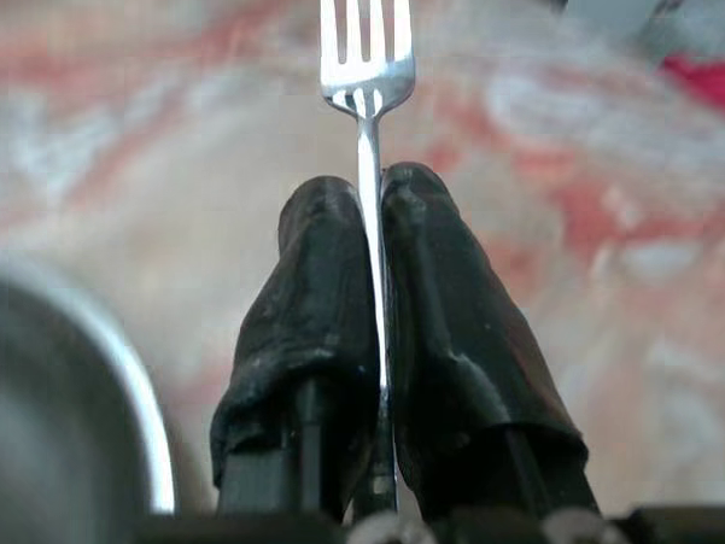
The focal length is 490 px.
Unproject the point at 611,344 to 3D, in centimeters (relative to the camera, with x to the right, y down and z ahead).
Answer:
(8.3, 2.4, 16.5)

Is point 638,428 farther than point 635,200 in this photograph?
No

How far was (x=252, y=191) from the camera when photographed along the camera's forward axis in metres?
0.203

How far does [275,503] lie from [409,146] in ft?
0.649

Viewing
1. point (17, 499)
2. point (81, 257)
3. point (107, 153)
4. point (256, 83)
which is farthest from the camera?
point (256, 83)

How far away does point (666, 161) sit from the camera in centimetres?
24.5

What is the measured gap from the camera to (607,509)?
0.129 meters

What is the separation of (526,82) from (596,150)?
7.0cm

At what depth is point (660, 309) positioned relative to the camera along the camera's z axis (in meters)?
0.178

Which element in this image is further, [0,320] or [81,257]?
[81,257]

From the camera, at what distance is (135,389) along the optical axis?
4.57 inches

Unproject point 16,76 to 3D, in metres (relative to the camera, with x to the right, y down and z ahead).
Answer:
(-0.184, -0.104, 0.251)

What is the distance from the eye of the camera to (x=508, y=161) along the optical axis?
0.763ft

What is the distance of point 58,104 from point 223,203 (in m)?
0.117

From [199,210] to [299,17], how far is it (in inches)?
7.88

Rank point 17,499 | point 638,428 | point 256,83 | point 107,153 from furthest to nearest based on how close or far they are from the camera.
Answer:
point 256,83 → point 107,153 → point 638,428 → point 17,499

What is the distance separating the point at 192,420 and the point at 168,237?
78 mm

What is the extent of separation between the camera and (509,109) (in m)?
0.266

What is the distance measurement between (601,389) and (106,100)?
255mm

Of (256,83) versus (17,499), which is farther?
(256,83)

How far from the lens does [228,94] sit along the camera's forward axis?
0.833 ft

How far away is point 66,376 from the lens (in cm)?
12.5

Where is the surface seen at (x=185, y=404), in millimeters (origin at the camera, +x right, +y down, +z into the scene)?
(-50, 37, 136)
